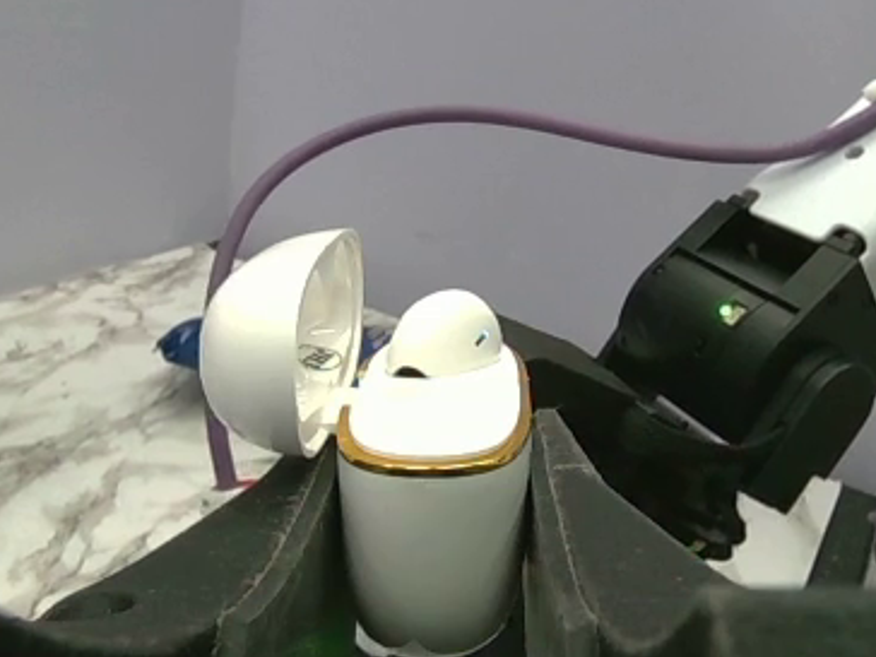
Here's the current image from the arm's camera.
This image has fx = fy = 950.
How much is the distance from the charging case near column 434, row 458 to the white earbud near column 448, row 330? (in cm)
approx. 2.7 centimetres
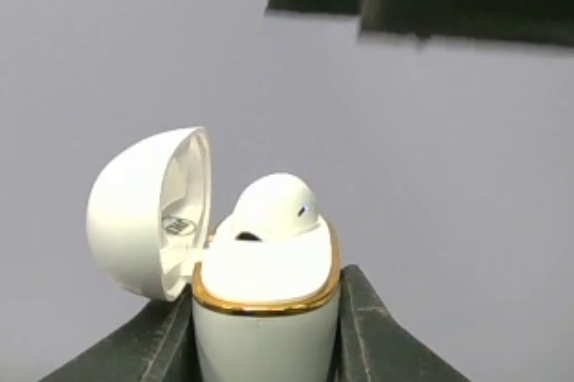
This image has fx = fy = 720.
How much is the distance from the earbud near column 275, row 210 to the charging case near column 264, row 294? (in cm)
approx. 2.6 centimetres
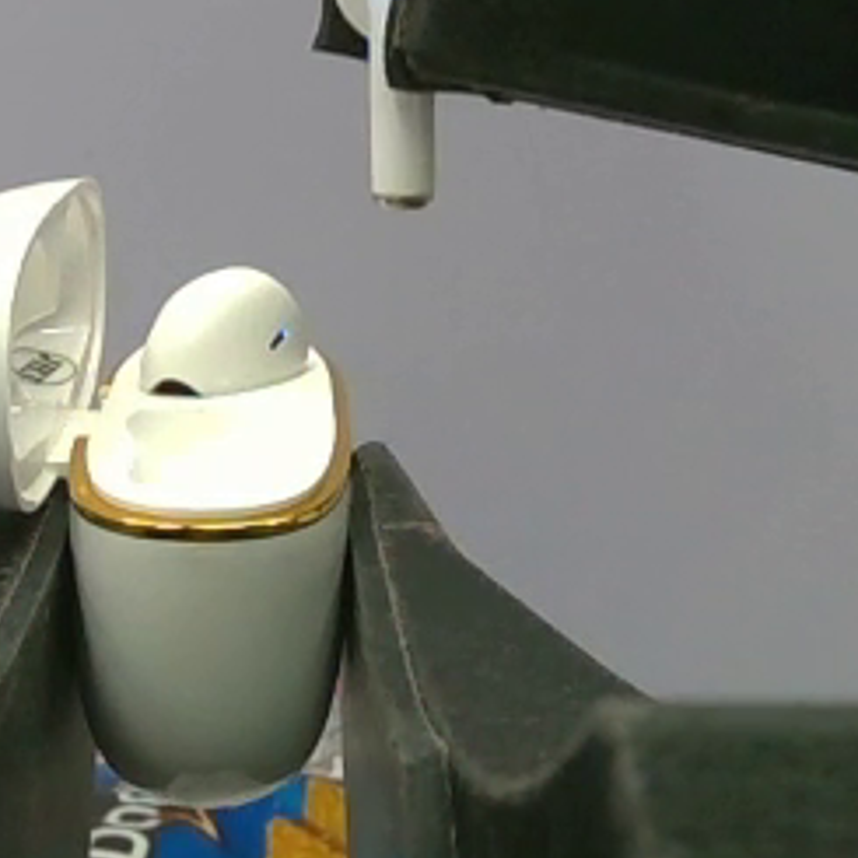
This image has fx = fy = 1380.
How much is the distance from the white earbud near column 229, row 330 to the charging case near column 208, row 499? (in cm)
approx. 2.5 centimetres
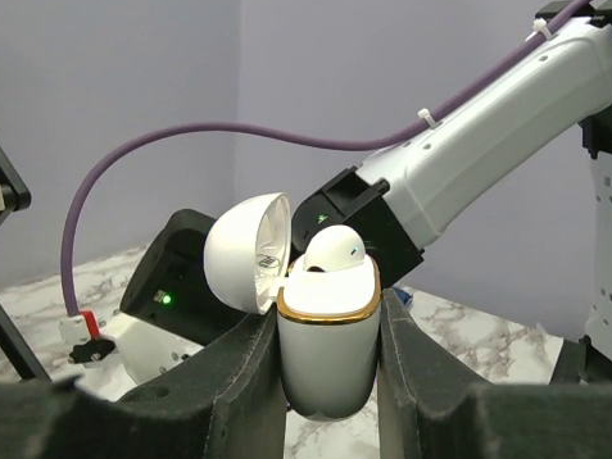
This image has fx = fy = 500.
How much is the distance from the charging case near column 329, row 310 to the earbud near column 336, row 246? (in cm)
approx. 2.8 centimetres
